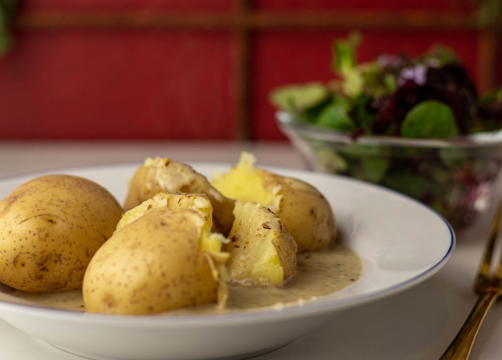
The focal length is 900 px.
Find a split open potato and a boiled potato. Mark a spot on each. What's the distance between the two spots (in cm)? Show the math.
Split open potato: at (283, 202), depth ≈ 45.1 cm
Boiled potato: at (157, 266), depth ≈ 34.8 cm
Difference in the image plane ≈ 5.7 cm
Depth difference = 45.1 − 34.8 = 10.3 cm
Straight-line distance = √(difference in the image plane² + depth difference²) = √(5.7² + 10.3²) = 11.8 cm
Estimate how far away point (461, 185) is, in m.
0.546
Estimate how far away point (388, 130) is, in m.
0.564
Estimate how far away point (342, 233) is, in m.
0.478
